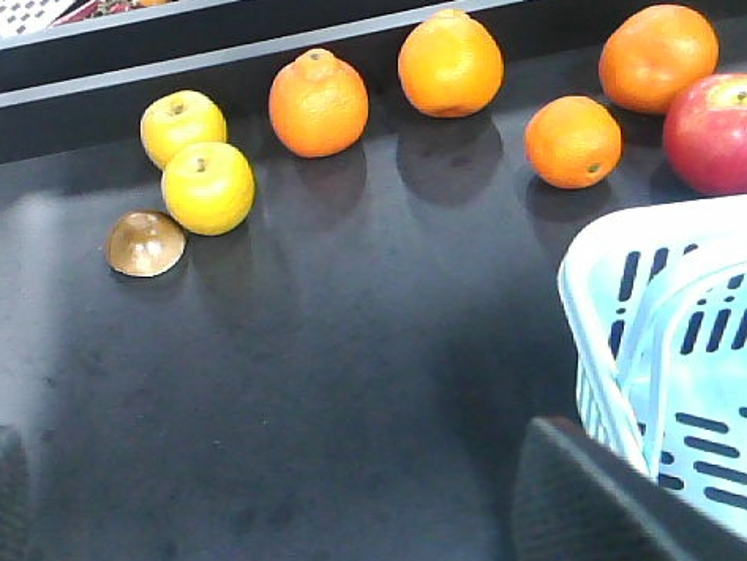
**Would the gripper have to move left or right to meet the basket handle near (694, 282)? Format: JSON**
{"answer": "right"}

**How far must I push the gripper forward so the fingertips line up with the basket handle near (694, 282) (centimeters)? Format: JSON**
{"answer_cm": 31}

